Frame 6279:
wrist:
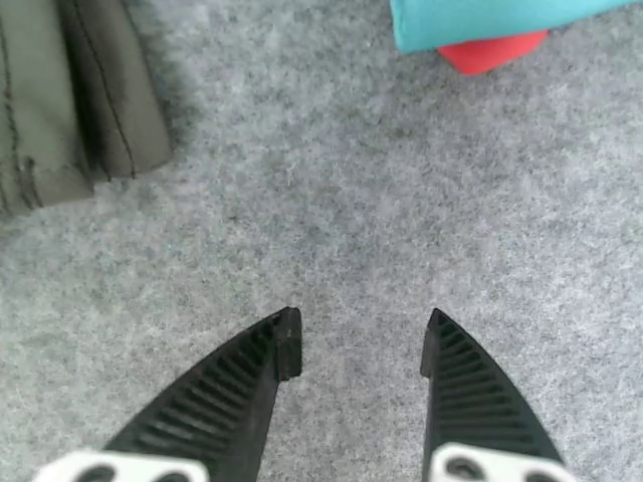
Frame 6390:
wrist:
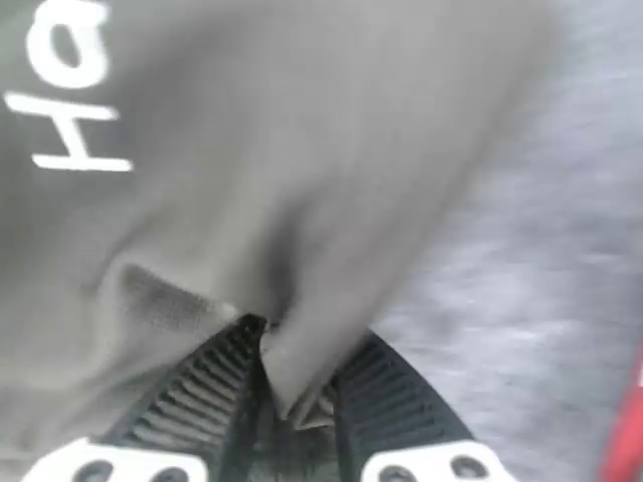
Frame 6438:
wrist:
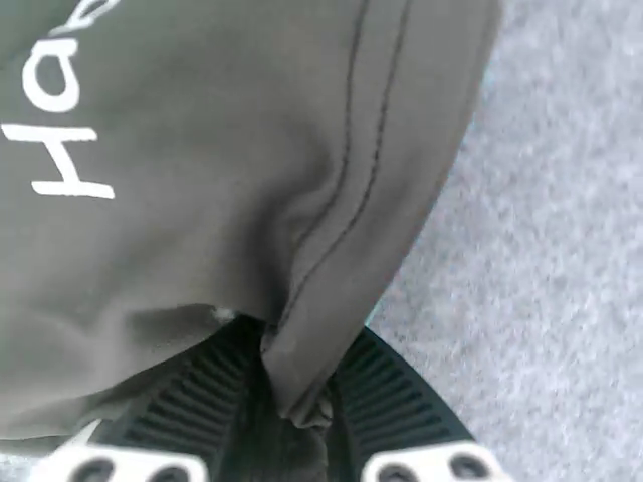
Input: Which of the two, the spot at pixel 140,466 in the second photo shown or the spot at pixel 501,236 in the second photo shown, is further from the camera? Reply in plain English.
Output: the spot at pixel 501,236 in the second photo shown
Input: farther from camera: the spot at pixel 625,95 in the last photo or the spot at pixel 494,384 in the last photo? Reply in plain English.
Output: The spot at pixel 494,384 in the last photo, by depth.
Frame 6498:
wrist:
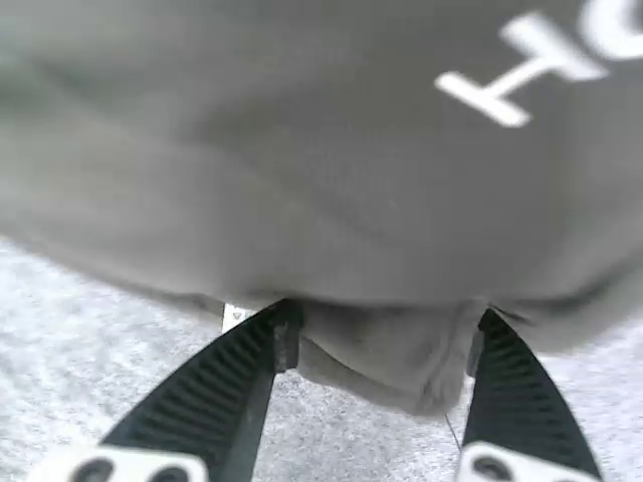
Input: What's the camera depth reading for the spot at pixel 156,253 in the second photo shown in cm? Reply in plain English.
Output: The depth is 13.2 cm.
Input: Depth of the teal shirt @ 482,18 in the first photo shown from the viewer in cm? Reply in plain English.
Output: Maybe 9.3 cm.
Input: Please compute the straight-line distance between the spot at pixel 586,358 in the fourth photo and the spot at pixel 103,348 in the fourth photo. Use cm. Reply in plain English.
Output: approx 20.7 cm
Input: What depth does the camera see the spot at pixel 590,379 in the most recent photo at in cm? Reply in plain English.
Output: It's about 20.0 cm away.
